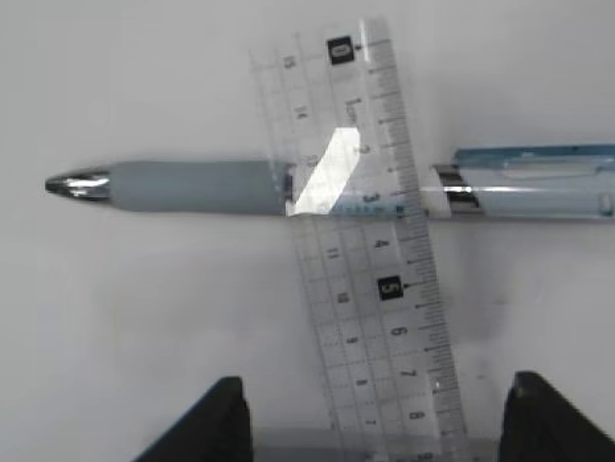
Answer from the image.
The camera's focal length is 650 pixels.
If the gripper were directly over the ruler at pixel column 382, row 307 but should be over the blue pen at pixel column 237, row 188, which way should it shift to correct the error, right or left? Left.
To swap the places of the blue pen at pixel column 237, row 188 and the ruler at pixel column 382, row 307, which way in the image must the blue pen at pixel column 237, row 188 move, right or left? Right.
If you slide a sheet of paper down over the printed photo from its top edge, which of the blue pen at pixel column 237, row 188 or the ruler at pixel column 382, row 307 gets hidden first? The blue pen.
